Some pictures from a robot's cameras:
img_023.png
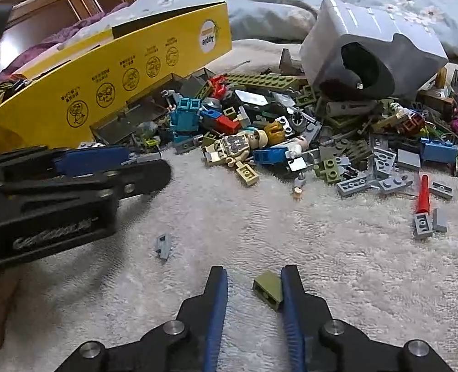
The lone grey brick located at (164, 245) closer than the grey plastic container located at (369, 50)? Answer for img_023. yes
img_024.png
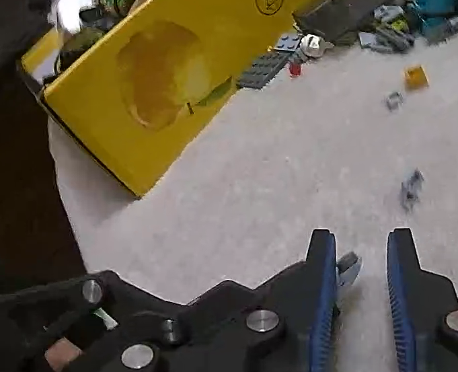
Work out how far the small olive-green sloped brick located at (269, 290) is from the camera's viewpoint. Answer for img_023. 10.7cm
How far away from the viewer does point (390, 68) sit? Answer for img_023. 17.2cm
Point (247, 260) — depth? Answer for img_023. 12.5cm
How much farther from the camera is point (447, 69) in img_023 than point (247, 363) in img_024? 20.6cm
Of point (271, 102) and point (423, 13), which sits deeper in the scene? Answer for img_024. point (271, 102)
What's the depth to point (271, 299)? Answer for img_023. 10.6cm
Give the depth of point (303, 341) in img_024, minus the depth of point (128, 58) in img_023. -19.5cm
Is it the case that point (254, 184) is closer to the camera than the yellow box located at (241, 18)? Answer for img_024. yes
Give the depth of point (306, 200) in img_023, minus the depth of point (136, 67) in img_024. -8.8cm
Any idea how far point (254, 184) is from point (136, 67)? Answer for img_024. 10.1cm
